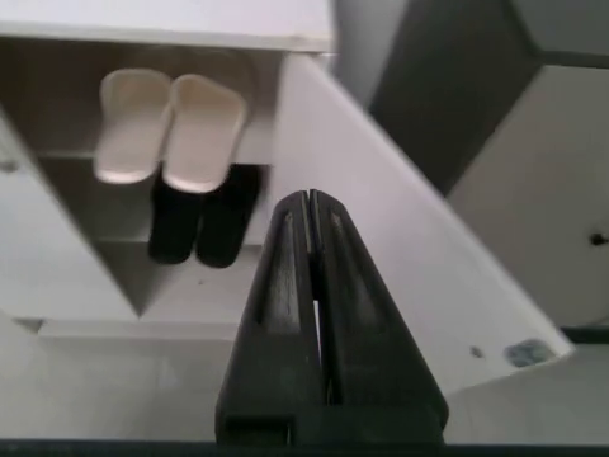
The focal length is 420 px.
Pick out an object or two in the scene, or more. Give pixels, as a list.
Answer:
- open door (409, 281)

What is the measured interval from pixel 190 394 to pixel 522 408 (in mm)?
845

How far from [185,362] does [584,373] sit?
3.495ft

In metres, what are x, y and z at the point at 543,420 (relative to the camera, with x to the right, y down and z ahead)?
(0.609, 0.493, 1.090)

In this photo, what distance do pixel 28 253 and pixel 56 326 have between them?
47.8 cm

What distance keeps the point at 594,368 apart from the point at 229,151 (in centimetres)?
119.3

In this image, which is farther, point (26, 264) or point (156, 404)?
point (156, 404)

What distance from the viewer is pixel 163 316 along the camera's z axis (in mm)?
896

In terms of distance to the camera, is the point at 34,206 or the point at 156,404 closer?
the point at 34,206

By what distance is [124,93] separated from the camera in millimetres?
547

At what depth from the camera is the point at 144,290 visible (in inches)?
35.55

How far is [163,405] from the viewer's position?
969mm

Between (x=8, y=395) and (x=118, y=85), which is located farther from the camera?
(x=8, y=395)

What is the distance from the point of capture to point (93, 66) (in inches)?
22.63

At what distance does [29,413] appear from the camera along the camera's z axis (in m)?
0.91

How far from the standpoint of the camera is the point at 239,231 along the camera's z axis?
0.73 m

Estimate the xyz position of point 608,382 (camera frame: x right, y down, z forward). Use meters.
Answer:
(0.821, 0.419, 1.165)

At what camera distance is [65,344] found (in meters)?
0.98
